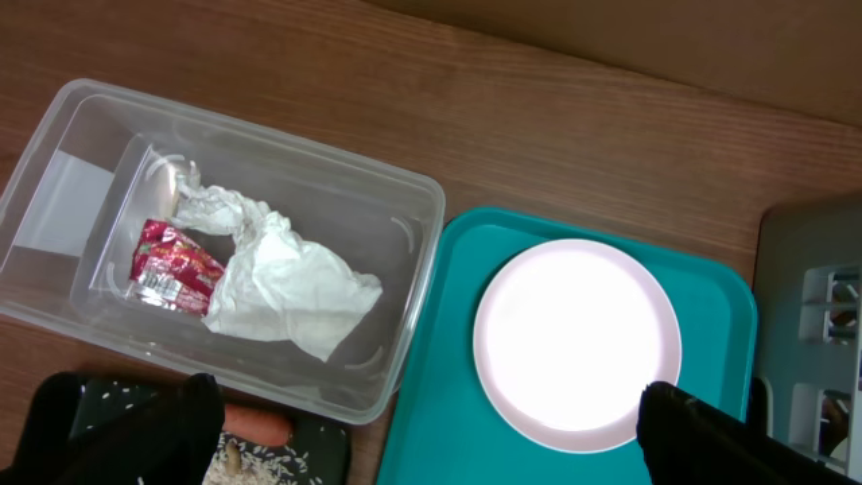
The forward distance from the fingertips along the approach axis to the red wrapper is 26 centimeters.
The forward offset of the plate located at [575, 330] from the gripper's fingertips along the tool axis is 26 centimeters.
The left-right offset of the teal tray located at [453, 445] with respect to the end effector is 2 centimeters to the right.
The red wrapper is positioned to the gripper's left.
The straight-line distance between the gripper tips and the white napkin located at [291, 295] is 31 centimeters.
With respect to the fingers, the plate is located on the right.
To point right at the teal tray, the image-frame shift for the gripper is down.
